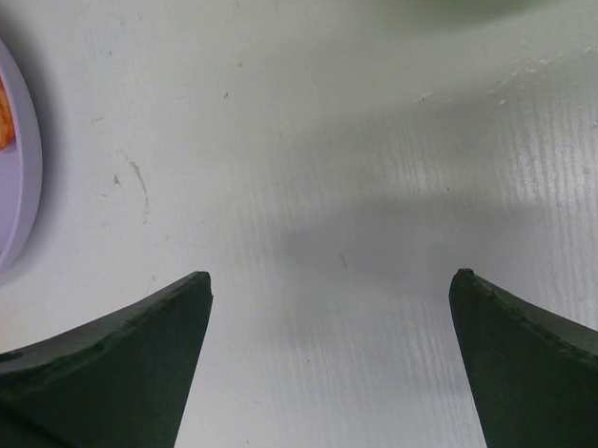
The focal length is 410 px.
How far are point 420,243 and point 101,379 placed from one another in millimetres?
140

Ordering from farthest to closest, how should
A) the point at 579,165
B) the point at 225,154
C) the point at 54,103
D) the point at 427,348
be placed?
the point at 54,103 > the point at 225,154 > the point at 427,348 > the point at 579,165

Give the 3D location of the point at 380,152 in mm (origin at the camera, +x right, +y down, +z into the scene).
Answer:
(37, -33, 186)

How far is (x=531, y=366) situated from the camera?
0.276ft

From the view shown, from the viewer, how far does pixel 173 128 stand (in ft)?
0.747

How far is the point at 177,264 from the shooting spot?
0.779 ft

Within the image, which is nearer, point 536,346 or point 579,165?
point 536,346

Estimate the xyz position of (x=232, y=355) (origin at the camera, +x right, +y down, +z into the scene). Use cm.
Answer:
(-3.6, 7.3, 23.1)

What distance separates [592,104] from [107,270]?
26.5 centimetres

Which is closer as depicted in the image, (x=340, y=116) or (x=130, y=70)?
(x=340, y=116)

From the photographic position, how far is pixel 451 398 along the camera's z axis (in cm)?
18.7

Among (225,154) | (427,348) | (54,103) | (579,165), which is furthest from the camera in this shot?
(54,103)

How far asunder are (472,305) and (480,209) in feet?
0.212

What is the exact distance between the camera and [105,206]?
25.2cm

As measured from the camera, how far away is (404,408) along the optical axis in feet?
0.644

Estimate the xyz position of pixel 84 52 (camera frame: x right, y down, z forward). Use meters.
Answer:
(-0.121, -0.097, 0.244)

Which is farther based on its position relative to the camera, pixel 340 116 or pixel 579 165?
pixel 340 116

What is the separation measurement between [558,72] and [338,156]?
0.319 ft

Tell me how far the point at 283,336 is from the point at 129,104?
153 mm

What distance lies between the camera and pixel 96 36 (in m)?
0.239

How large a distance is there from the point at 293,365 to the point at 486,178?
0.441 ft

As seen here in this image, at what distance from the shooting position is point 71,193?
26.1cm

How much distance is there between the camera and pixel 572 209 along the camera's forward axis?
0.519 feet
